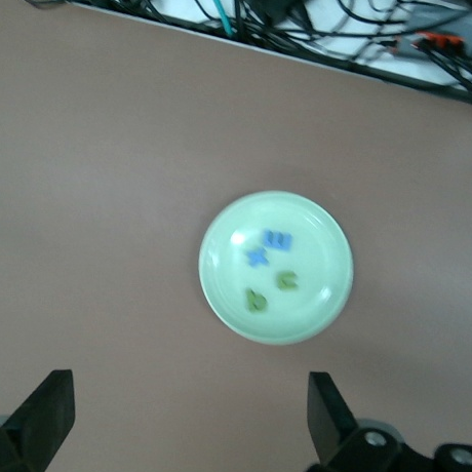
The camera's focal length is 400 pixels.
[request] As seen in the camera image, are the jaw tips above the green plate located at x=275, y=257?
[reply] no
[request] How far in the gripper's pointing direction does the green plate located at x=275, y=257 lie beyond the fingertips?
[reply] 389 millimetres
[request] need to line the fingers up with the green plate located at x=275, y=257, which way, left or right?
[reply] right
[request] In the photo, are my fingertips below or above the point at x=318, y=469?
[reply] above
